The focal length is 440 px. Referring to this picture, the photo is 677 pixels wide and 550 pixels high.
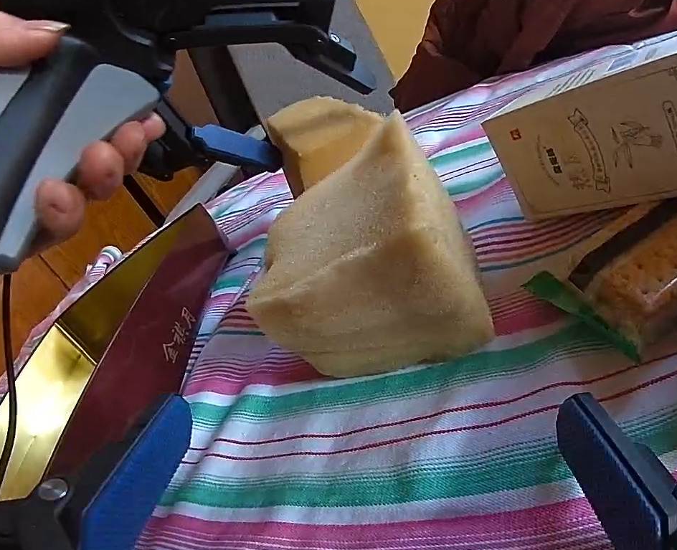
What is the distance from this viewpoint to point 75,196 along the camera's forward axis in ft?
0.366

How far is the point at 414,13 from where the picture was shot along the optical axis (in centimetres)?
79.9

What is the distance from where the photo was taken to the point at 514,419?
126 millimetres

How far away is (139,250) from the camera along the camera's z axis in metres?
0.393

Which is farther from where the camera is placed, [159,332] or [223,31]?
[159,332]

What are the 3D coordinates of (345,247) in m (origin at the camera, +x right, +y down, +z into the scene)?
(0.002, -0.008, 0.130)

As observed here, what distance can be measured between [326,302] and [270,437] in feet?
0.257

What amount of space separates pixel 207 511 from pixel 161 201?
4.365ft

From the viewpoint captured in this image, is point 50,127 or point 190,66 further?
point 190,66

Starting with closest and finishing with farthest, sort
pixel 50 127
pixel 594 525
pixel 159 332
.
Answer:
pixel 594 525 < pixel 50 127 < pixel 159 332

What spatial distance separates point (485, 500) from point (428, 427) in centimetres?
3.5

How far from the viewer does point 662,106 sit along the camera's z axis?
113 mm

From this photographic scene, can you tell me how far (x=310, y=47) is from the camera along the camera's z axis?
0.571 feet

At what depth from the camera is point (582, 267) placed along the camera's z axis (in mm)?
138

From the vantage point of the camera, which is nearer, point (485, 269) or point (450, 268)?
point (450, 268)

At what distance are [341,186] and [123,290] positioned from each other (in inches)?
13.87

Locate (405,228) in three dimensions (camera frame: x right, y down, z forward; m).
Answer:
(0.017, -0.012, 0.113)

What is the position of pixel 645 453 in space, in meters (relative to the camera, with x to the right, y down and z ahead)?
(0.062, 0.037, 0.069)

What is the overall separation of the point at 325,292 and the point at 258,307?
28 millimetres

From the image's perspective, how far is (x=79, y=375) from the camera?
1.438ft

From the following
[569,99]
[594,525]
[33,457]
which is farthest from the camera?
[33,457]

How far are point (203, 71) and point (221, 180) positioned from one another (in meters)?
0.454

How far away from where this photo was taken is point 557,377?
127 millimetres
